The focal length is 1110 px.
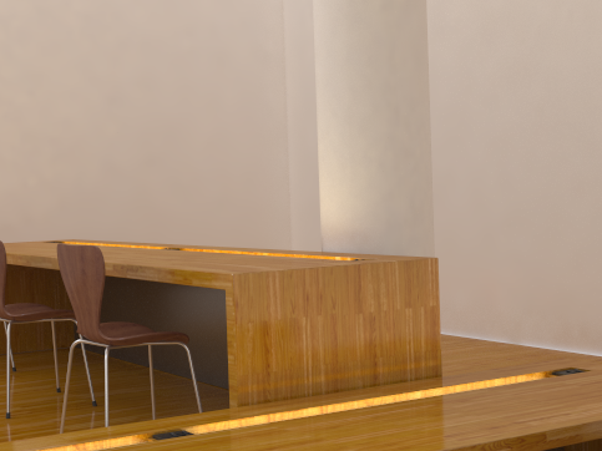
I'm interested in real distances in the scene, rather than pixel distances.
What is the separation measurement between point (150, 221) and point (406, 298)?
3.75 meters

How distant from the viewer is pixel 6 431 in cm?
399

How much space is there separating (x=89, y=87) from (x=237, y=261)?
3.37 meters

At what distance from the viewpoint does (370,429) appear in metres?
2.81

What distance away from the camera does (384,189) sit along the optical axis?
402 cm

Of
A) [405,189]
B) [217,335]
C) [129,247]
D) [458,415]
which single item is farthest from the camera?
[129,247]

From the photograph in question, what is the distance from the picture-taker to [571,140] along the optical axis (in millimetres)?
5437

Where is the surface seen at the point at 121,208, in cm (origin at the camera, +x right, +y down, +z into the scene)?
(-113, -11, 691)

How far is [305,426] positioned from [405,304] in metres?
0.76

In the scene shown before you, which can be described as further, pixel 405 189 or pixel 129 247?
pixel 129 247

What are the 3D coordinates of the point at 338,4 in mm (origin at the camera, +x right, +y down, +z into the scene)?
(135, -807, 4035)

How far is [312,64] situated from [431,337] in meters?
4.01

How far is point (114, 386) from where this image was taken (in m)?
4.87

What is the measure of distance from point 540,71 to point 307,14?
2165 millimetres

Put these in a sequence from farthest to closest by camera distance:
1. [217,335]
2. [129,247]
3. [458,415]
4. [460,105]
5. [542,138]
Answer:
[460,105] → [542,138] → [129,247] → [217,335] → [458,415]

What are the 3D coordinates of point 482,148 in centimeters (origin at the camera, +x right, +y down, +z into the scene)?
(97, -41, 596)

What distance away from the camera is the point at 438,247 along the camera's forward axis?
6310mm

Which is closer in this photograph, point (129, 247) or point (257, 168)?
point (129, 247)

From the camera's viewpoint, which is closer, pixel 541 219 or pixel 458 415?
pixel 458 415

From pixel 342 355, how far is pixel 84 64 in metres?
3.95

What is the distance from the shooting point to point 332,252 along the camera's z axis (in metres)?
4.12

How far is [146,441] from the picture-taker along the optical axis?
283 centimetres

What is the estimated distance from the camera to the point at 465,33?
6.03 metres
